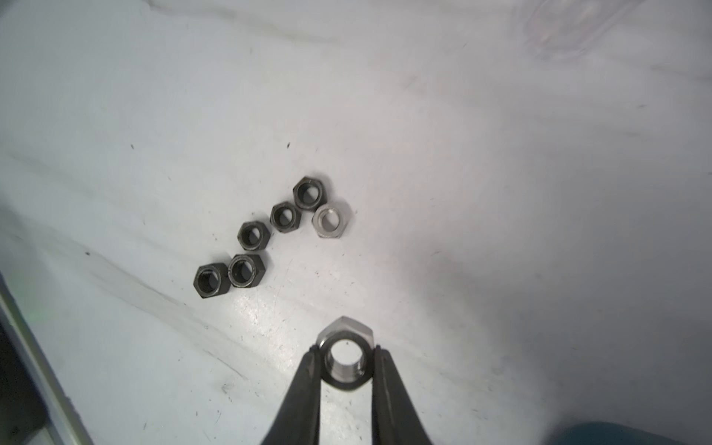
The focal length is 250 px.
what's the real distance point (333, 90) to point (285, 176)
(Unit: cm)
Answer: The real-world distance between point (333, 90) and point (285, 176) is approximately 7.9 cm.
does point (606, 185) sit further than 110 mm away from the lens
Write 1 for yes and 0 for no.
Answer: 1
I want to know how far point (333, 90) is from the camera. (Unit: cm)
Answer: The camera sees point (333, 90) at a depth of 21.2 cm.
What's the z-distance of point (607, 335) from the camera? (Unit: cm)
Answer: The distance between the lens and point (607, 335) is 16.6 cm.
